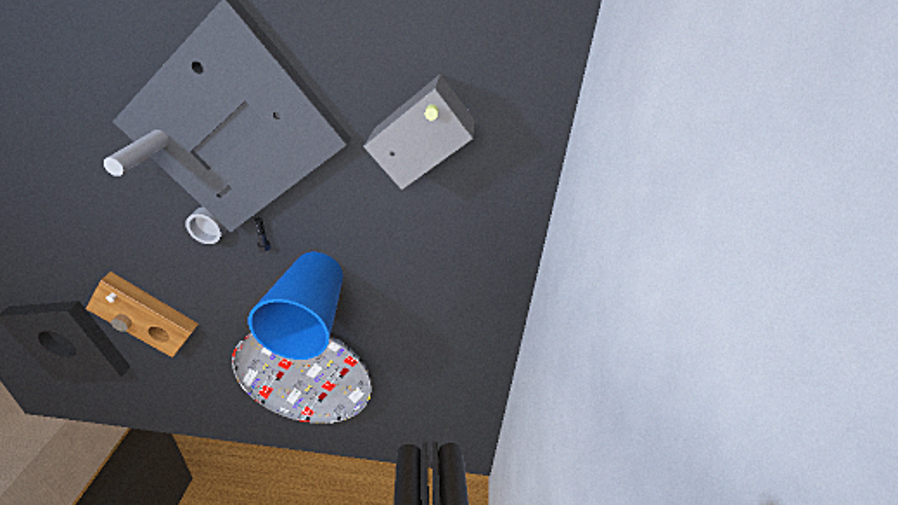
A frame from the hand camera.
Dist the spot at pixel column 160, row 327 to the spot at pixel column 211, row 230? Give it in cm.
17
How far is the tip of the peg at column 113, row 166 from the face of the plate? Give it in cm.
6
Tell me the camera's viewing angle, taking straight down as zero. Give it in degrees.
34
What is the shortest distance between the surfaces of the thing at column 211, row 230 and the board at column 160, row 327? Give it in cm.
14
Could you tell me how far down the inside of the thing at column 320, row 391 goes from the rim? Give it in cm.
2
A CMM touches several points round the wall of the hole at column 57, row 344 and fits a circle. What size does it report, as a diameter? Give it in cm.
5
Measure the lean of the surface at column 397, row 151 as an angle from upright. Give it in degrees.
88
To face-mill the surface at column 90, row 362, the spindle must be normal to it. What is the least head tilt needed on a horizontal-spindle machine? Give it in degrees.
90
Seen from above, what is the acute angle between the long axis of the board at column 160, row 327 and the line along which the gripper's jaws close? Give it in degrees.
42
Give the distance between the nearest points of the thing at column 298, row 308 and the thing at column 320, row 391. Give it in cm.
4
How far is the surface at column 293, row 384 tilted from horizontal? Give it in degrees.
1
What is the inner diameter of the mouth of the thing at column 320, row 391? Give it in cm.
17
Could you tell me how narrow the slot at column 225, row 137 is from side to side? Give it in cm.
2
